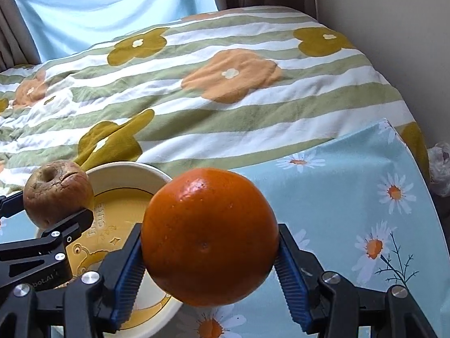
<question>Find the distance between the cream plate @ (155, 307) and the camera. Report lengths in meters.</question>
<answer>0.200 m</answer>
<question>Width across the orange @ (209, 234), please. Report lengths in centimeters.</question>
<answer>5.6 cm</answer>
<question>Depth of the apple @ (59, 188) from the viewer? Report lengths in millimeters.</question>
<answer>179 mm</answer>
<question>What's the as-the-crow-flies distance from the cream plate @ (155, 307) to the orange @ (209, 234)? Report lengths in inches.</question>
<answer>6.3 in</answer>
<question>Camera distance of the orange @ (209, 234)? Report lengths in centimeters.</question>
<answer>8.9 cm</answer>
